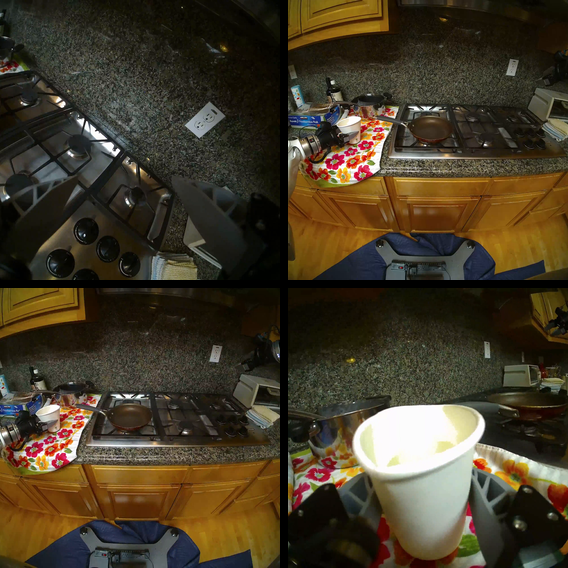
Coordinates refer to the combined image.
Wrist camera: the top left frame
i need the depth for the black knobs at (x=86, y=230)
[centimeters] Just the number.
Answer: 34.2
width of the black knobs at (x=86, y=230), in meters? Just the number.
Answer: 0.066
